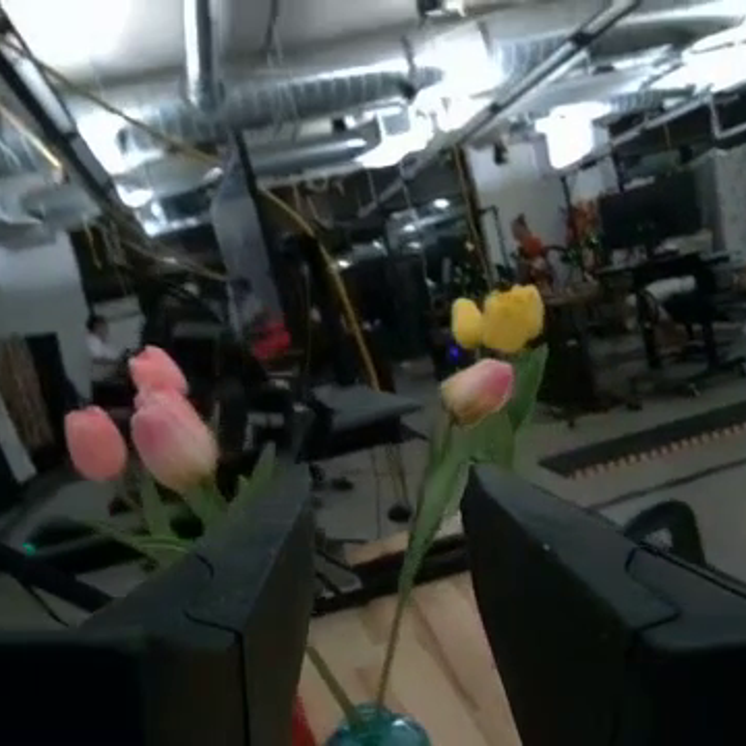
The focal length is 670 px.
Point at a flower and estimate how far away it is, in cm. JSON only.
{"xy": [98, 448], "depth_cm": 41.8}
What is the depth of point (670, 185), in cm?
440.2
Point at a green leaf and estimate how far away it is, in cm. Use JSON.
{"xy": [529, 363], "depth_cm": 52.2}
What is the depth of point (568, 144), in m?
5.523
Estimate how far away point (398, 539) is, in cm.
93.8
